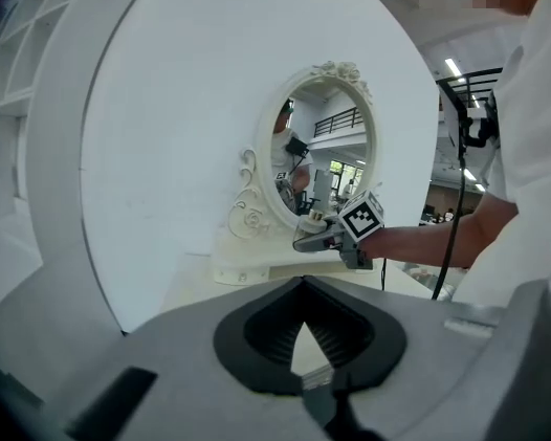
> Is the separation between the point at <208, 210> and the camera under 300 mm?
no
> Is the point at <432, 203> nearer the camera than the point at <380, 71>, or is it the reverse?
point at <380, 71>
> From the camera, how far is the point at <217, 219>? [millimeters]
560
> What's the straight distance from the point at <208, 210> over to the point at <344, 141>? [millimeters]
555
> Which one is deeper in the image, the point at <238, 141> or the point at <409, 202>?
point at <409, 202>
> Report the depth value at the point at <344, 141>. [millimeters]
513
